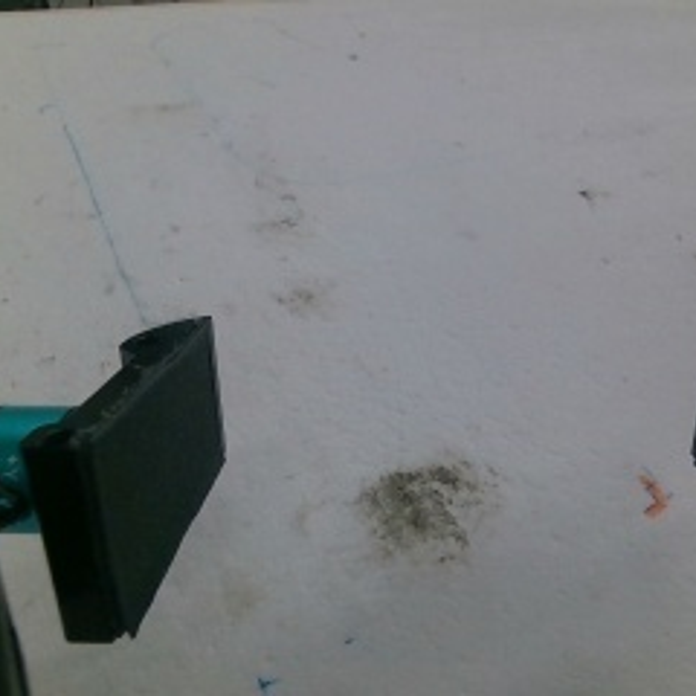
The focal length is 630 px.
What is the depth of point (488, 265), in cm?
20.8
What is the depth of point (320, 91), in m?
0.29
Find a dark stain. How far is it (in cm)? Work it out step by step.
Location: (421, 503)
Edges: (374, 533), (495, 491)
Size in pixels = √((495 - 374)² + (533 - 491)²) = 128 px
True size ≈ 3.0 cm
Distance from the camera = focal length × true size / size in pixels = 630 × 3.0 / 128 = 14.8 cm
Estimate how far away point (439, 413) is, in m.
0.16
